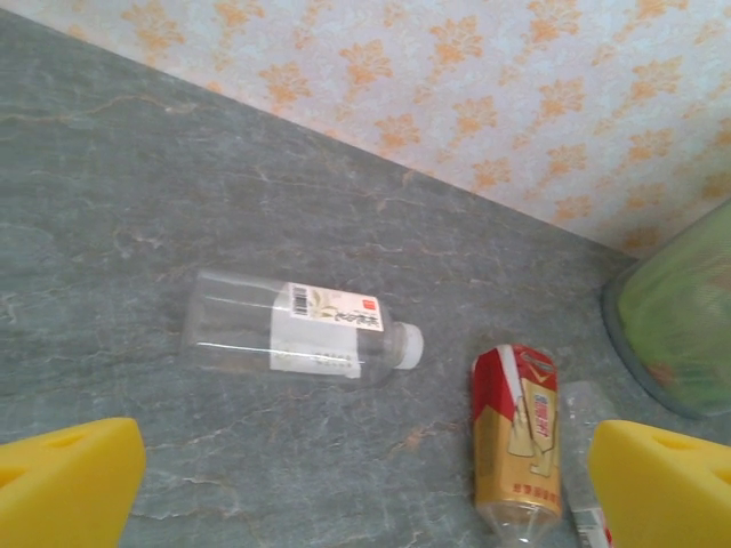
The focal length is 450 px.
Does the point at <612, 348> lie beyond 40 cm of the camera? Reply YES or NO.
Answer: YES
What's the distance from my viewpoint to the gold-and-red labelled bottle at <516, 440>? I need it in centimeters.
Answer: 35.9 cm
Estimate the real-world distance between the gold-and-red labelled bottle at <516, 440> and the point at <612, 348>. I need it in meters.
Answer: 0.295 m
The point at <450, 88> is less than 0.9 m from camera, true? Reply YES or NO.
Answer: YES
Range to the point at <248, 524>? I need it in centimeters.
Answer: 29.9 cm
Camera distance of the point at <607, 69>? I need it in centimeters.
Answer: 47.4 cm
